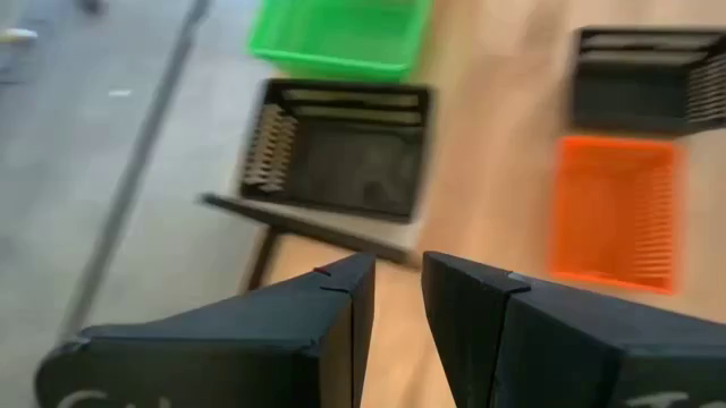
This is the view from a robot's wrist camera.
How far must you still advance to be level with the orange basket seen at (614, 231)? Approx. 29.0 cm.
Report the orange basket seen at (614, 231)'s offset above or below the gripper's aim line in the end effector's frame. Down by 11.3 cm.
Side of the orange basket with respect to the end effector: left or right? Right.
